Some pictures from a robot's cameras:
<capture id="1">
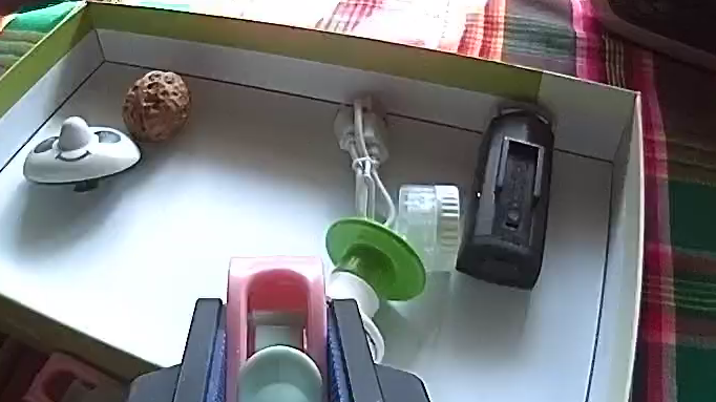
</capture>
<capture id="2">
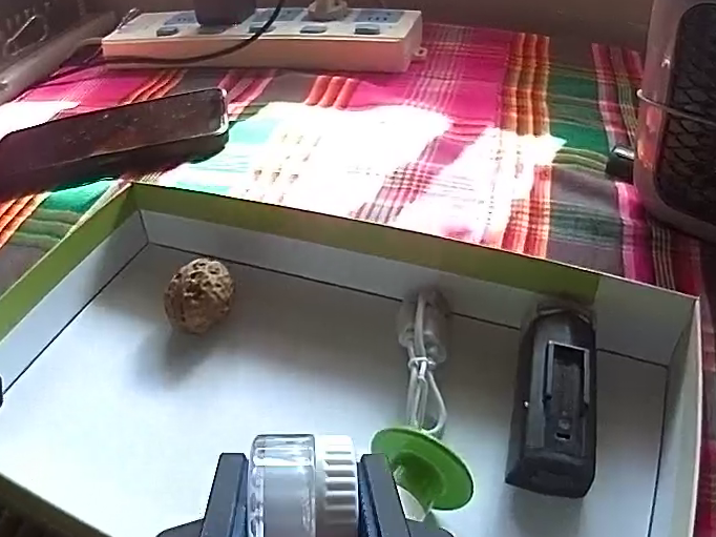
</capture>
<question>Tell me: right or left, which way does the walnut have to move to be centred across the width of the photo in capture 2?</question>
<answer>right</answer>
